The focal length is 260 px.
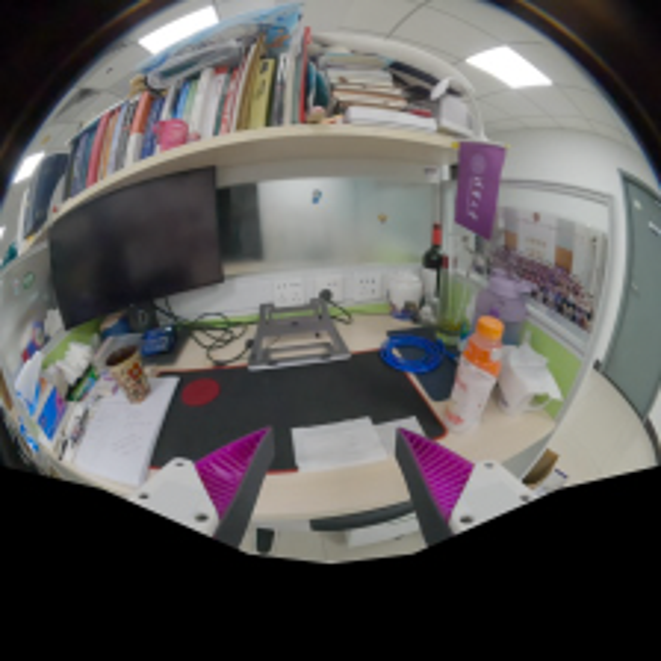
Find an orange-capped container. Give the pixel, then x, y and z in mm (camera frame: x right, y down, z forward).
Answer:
(476,379), at (202, 70, 315)

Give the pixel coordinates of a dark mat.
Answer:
[281,399]

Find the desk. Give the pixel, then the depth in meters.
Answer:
(299,494), 0.294 meters

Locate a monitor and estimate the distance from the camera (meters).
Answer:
(137, 237), 0.475 meters

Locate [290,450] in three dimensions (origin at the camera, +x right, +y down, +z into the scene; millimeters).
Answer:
(-63, 184, 360)

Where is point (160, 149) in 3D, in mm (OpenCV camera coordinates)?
(-343, -361, 321)

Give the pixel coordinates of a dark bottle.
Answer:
(435, 281)

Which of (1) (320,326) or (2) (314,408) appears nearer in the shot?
(2) (314,408)

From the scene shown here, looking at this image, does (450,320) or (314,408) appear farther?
(450,320)

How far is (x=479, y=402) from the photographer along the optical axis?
33.2cm

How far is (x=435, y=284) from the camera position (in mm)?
720

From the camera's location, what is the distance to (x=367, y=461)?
13.36 inches

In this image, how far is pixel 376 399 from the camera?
45.9 centimetres

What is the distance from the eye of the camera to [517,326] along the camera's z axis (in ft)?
1.312

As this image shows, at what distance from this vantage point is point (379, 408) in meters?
0.438

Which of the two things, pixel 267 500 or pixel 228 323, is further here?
pixel 228 323

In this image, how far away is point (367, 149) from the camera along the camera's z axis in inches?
19.12

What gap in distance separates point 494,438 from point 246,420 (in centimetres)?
43.1

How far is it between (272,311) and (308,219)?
0.273m

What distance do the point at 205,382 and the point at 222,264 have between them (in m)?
0.353

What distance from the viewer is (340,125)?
1.193 feet

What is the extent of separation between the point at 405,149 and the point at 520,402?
57.4 cm
